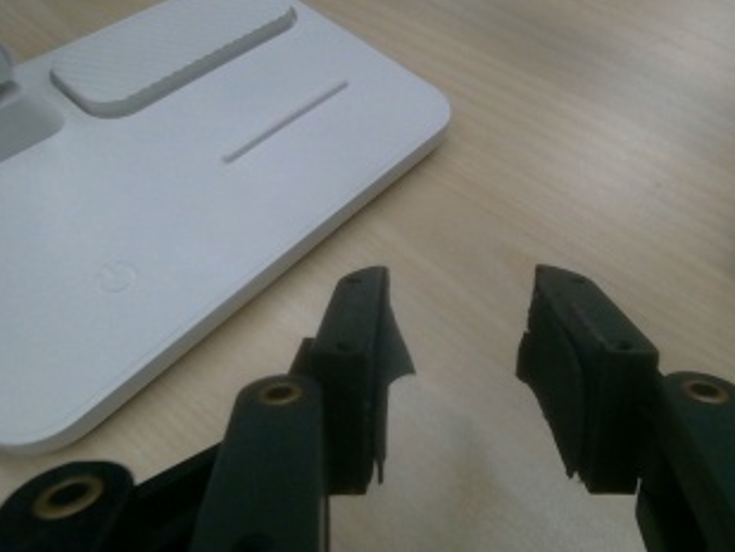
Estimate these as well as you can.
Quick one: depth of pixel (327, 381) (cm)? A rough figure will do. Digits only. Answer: 7
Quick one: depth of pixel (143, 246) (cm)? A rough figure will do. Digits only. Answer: 15
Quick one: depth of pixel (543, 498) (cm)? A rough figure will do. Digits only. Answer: 13
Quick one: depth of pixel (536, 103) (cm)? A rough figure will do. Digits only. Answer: 21
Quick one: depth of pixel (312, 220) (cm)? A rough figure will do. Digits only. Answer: 16
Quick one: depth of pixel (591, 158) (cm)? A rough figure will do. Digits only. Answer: 19
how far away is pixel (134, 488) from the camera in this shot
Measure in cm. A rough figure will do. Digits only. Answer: 6
